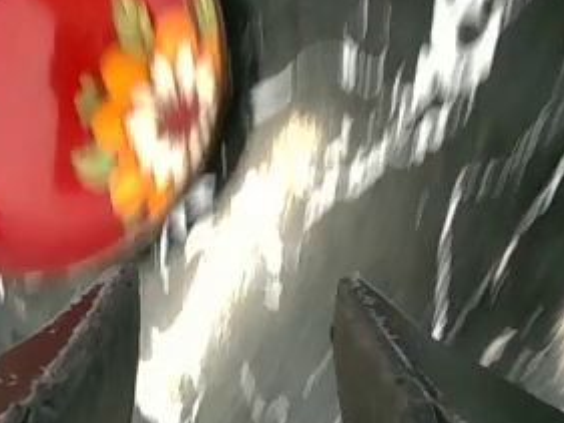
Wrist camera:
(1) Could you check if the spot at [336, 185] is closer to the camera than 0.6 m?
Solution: yes
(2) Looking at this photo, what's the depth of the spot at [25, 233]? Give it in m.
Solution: Somewhere near 0.295 m.
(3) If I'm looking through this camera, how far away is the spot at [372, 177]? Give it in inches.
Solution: 10.6 in or so.
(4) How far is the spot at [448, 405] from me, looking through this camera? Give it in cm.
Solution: It's roughly 8.6 cm from the lens.
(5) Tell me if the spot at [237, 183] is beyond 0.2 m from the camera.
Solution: yes
